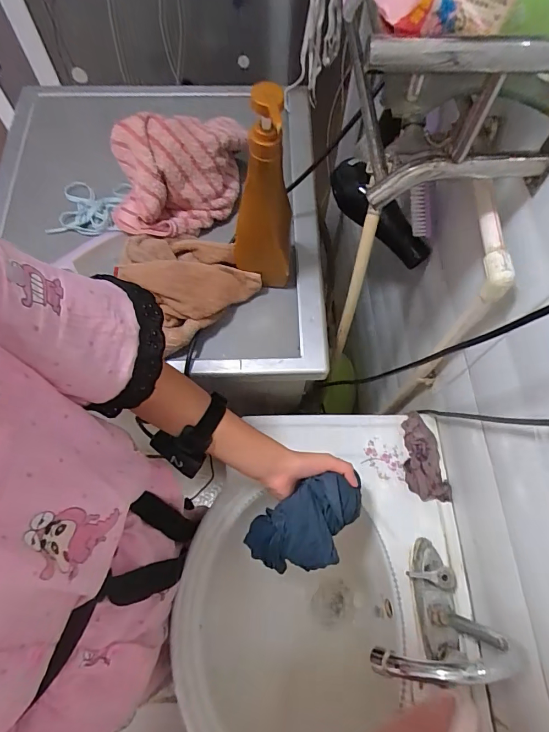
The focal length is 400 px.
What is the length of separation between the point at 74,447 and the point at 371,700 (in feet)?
1.936

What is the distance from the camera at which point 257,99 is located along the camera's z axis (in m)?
0.390

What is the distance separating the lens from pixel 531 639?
0.545 metres

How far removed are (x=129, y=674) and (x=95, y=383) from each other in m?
0.319

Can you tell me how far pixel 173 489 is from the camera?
1.647 ft

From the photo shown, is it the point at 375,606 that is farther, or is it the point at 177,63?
the point at 177,63

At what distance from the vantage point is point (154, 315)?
1.186 ft

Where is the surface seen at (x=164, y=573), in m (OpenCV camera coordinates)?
(-0.127, 0.240, 0.463)

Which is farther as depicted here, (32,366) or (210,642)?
(210,642)

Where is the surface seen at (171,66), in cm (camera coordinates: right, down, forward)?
(-26.9, -78.0, 104.7)

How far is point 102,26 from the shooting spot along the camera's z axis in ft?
3.126

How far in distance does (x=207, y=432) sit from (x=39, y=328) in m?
0.238

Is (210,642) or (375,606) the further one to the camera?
(375,606)

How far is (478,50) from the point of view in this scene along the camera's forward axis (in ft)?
1.019

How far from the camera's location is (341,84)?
1.083m

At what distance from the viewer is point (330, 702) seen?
59.6 cm

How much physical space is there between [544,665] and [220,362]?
0.594 m

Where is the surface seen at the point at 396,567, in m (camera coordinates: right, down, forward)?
(0.190, 0.312, 0.623)

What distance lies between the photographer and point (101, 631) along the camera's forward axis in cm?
38.4

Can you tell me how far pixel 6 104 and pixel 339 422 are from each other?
1233mm

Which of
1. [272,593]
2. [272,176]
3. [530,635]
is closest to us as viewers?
[272,176]

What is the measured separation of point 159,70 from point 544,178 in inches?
40.54

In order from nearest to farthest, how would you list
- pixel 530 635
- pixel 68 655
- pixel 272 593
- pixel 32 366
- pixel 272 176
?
pixel 32 366 → pixel 68 655 → pixel 272 176 → pixel 530 635 → pixel 272 593
